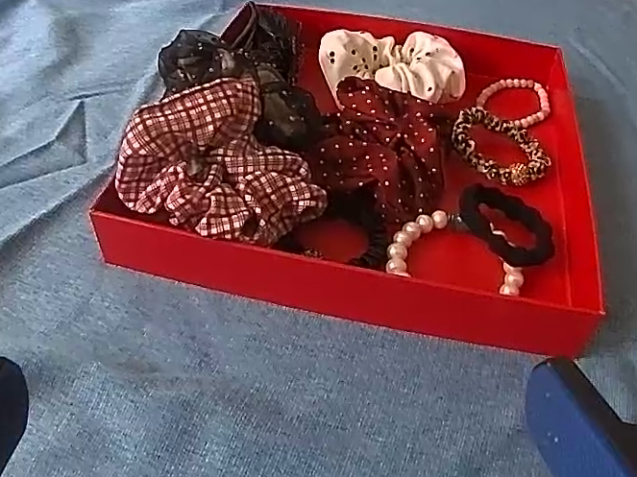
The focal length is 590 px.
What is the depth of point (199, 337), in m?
0.256
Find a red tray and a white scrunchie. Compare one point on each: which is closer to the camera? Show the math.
Red tray: at (452, 298), depth ≈ 23.5 cm
White scrunchie: at (425, 67), depth ≈ 36.0 cm
Compare the depths: 23.5 < 36.0
Closer: red tray
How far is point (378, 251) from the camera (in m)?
0.280
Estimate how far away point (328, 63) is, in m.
0.373
